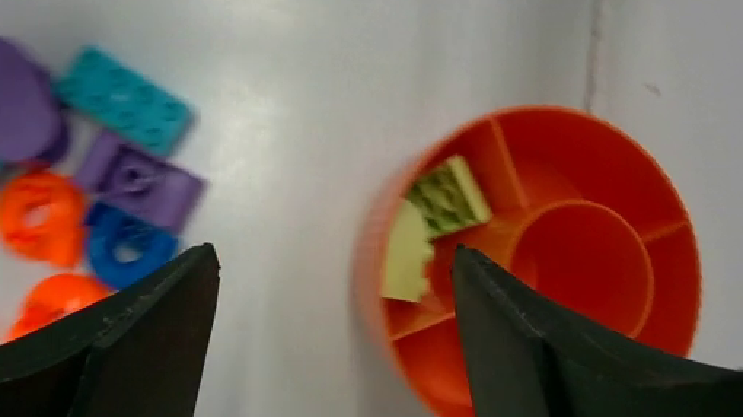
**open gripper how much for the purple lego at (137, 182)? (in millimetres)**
~31 mm.

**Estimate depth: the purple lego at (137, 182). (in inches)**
~11 in.

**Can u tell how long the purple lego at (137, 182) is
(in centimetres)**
~6 cm.

